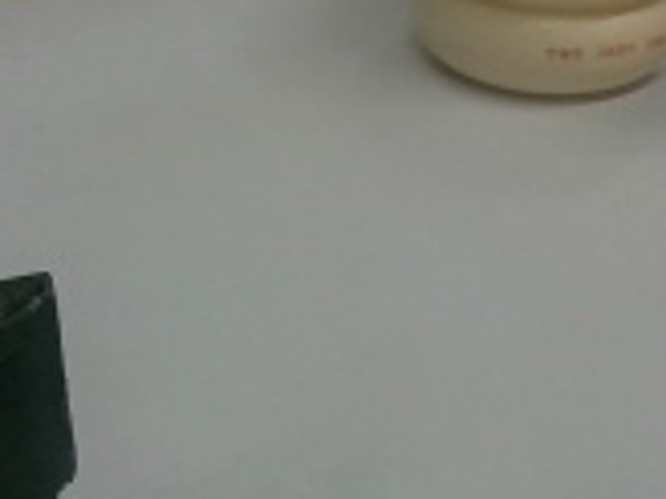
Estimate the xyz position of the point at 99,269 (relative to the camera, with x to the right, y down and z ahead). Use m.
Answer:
(-0.062, 0.006, 0.244)

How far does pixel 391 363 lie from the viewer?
21.2 cm

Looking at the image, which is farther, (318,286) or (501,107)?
(501,107)

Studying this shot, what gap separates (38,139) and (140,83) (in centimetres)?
4.7

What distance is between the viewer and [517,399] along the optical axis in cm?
20.1

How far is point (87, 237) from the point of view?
0.841ft

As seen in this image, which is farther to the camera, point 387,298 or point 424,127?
point 424,127

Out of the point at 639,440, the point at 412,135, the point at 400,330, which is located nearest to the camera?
the point at 639,440

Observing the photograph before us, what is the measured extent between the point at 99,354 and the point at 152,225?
0.052 metres

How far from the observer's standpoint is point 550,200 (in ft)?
0.861

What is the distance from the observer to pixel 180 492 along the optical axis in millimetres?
186

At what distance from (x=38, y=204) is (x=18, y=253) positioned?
2.2 cm

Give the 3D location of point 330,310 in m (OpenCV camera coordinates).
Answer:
(0.000, 0.016, 0.228)

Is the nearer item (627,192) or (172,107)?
(627,192)

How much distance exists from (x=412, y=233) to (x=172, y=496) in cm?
10.3

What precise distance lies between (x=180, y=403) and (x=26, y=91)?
16.7 cm

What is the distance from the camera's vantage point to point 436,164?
0.915 feet

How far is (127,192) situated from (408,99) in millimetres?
103

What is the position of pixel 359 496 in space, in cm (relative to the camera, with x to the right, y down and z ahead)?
(0.6, 5.2, 18.3)

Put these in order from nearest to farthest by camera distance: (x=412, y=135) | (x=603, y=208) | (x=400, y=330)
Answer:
(x=400, y=330) → (x=603, y=208) → (x=412, y=135)

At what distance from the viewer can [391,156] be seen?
28.4cm

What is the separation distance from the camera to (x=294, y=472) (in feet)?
0.619

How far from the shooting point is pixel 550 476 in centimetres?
18.3
